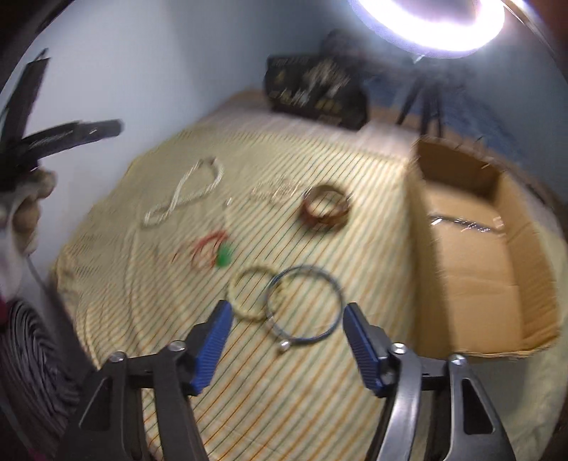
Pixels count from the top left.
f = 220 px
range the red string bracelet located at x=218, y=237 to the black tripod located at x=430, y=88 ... 413 mm.
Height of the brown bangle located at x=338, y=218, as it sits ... 18 mm.
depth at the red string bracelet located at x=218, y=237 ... 246 mm.
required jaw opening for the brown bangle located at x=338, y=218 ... 53 mm.
